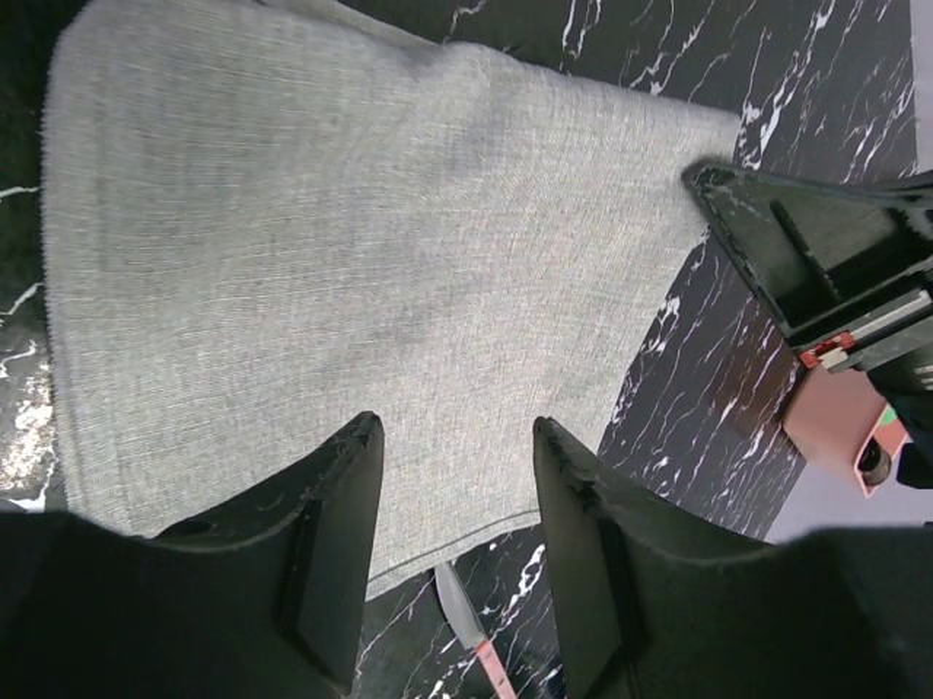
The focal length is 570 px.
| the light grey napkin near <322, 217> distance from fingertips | 9 centimeters |
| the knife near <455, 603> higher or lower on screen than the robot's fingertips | lower |
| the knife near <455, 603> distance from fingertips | 24 centimeters |
